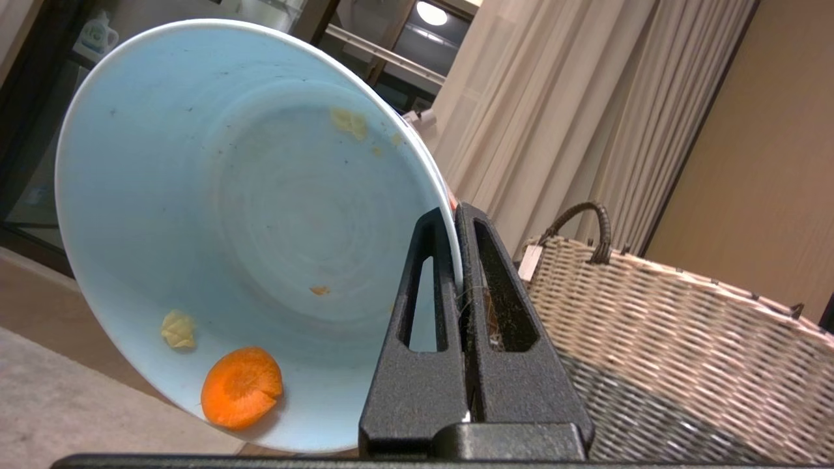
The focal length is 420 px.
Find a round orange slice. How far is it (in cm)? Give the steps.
Location: (241, 387)
Edges: (217, 362), (263, 417)
Span in pixels = sqrt((263 - 217)^2 + (417 - 362)^2) = 72 px
True span ≈ 2.8 cm
Depth = focal length * true span / span in pixels = 420 * 2.8 / 72 = 16.3 cm
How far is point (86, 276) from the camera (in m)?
0.150
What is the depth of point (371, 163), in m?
0.168
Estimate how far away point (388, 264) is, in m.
0.182
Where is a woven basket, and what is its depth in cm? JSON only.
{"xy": [671, 339], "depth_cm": 45.7}
